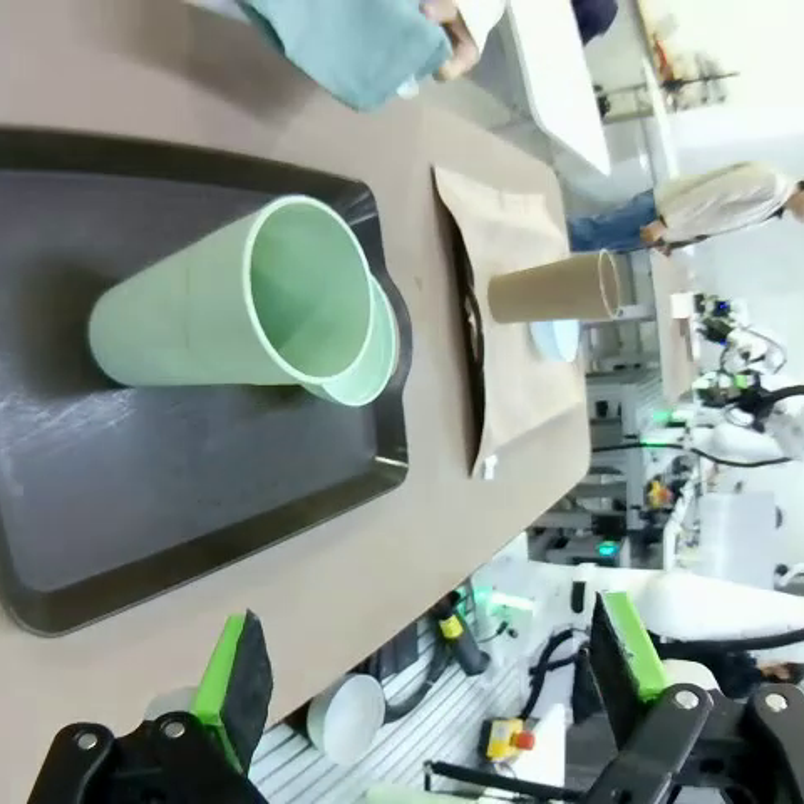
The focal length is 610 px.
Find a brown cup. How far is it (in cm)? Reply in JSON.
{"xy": [577, 285], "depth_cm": 69.9}
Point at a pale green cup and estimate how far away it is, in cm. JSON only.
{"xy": [297, 322], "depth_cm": 32.8}
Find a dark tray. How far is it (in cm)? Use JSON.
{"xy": [114, 493], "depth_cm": 35.2}
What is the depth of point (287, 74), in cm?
49.2
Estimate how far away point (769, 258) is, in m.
3.976
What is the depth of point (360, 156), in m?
0.581
